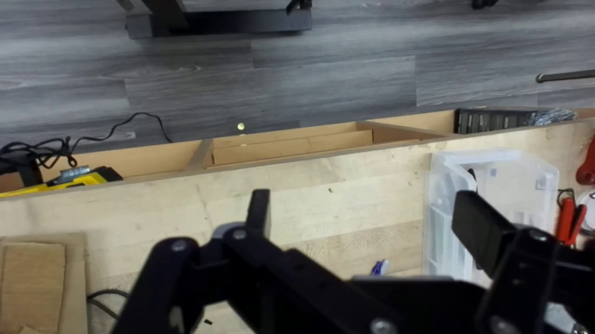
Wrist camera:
Determine the additional camera distance of the point at (27, 34) over the point at (261, 226). Give it in centimeters. 113.8cm
Give the depth of the box @ (448, 160) relative to the camera. Give it in centimeters. 52.5cm
Which of these two is further from the camera: the point at (332, 231), the point at (54, 117)? The point at (54, 117)
State how much farther from the camera the point at (115, 124) is than the point at (56, 317). Give it in centimeters. 89.5cm
What depth does the camera see the point at (33, 240) at? Give it in centimeters. 47.7cm
What distance is there between the box @ (448, 160) and the point at (27, 34)? Give it in centimeters. 151.7cm
Distance of the point at (115, 124) relative to the point at (56, 317)? Give it in centimeters. 105.4cm
Find the distance between the point at (54, 117) and the point at (33, 240). Give it in centimeters. 107.8cm
